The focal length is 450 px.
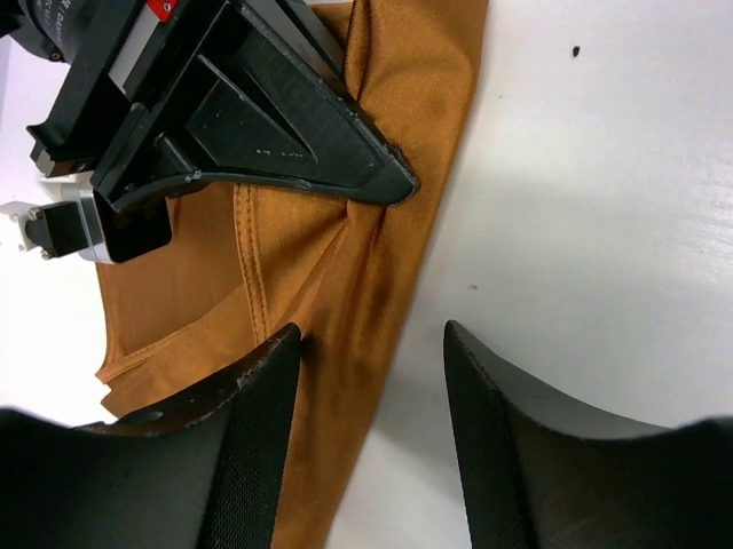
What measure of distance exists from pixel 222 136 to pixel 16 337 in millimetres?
378

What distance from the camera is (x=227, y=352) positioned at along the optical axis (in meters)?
0.217

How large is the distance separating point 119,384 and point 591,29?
0.967 ft

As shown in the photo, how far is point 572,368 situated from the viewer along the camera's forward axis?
0.427ft

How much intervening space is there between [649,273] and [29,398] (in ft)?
1.516

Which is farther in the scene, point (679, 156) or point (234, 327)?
point (234, 327)

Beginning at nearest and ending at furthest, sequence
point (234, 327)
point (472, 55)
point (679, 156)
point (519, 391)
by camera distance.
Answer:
1. point (519, 391)
2. point (679, 156)
3. point (472, 55)
4. point (234, 327)

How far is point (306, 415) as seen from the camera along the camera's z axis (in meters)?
0.173

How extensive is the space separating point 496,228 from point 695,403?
7.2cm

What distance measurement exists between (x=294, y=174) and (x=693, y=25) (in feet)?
0.394

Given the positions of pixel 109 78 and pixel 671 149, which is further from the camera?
pixel 109 78

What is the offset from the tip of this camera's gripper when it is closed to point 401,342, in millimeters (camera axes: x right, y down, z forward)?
(12, 6, 16)

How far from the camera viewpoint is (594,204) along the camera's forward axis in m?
0.128

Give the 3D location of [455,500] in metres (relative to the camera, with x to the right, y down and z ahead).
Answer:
(0.028, 0.075, 0.150)

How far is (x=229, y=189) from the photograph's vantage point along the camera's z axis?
0.738 feet

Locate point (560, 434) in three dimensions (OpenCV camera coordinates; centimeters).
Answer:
(2.7, 2.3, 6.4)

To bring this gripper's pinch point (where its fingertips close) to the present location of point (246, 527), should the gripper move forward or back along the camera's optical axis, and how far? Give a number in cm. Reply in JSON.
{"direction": "back", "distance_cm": 5.8}

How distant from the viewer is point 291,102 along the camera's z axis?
0.145 meters

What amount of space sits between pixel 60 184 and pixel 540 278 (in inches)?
8.00

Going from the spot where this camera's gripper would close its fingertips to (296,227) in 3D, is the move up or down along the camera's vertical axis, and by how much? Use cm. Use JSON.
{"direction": "up", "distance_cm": 3.7}

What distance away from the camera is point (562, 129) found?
0.134 m

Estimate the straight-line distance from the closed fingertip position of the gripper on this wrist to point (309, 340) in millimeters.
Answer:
28

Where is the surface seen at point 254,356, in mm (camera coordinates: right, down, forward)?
(-30, 20, 115)

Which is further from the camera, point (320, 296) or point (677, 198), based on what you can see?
point (320, 296)

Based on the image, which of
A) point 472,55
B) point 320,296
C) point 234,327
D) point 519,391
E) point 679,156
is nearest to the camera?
point 519,391

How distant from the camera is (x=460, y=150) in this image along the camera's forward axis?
153mm

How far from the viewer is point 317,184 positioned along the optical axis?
0.495 ft
